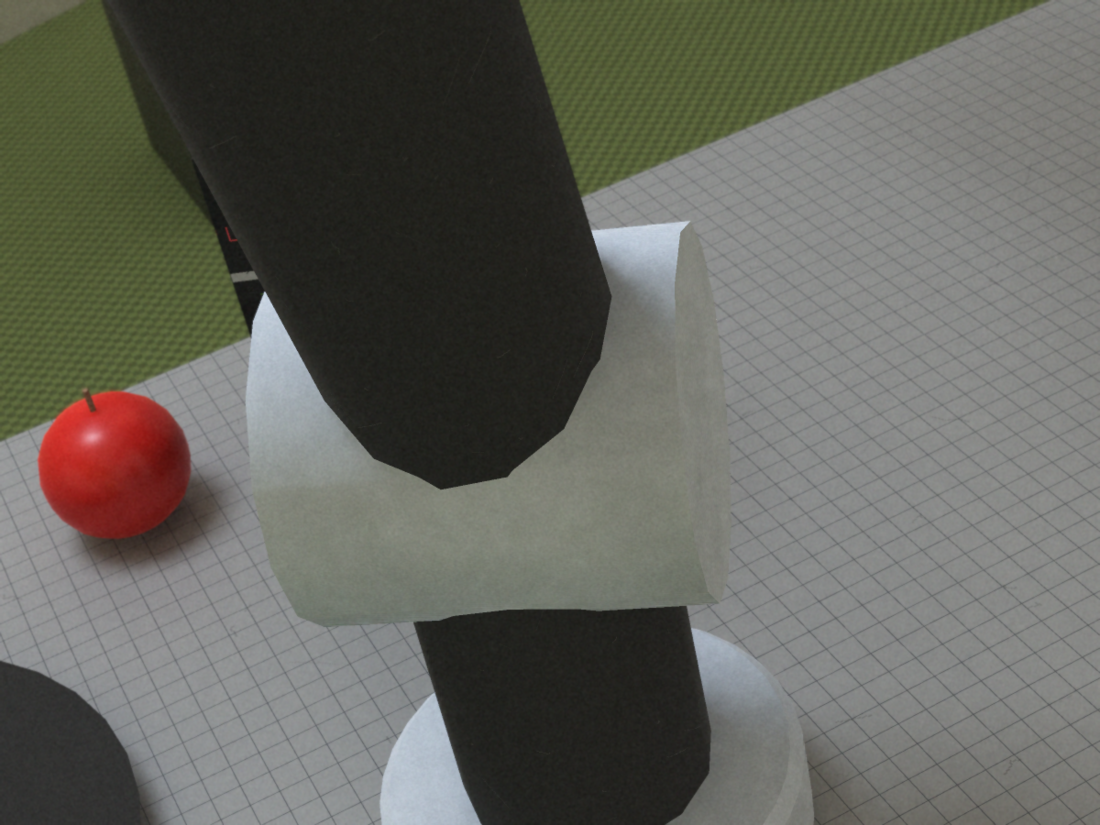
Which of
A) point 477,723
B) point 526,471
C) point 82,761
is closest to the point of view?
point 526,471

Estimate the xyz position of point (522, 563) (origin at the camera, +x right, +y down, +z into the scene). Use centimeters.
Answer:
(-0.7, 3.8, 51.5)

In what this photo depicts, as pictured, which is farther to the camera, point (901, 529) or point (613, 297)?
point (901, 529)

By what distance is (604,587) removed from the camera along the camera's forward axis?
52.1 cm

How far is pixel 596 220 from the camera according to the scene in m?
0.955

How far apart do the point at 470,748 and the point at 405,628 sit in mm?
162

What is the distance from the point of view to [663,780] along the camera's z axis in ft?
1.949

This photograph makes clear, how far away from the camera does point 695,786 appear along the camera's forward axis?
61.0 cm

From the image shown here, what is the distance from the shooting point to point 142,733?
2.393 ft

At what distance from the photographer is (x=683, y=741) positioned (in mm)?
597

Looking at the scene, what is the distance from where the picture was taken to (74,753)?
707 millimetres

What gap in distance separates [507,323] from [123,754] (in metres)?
0.308

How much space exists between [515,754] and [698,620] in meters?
0.159

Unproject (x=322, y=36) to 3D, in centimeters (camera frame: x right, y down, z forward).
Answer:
(-4.3, -7.0, 37.6)

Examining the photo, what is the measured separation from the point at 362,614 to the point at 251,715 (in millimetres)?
201

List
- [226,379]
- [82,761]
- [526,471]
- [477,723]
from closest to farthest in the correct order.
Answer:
[526,471]
[477,723]
[82,761]
[226,379]

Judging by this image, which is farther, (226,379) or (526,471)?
(226,379)

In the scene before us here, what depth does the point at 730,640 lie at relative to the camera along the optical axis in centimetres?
71.2

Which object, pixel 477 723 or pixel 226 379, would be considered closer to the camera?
pixel 477 723

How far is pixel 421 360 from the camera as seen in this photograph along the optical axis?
46.1cm

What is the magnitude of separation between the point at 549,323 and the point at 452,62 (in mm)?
89

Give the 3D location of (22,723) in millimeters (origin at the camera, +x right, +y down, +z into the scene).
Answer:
(-190, 112, 726)

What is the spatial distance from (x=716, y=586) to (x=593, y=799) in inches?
3.49
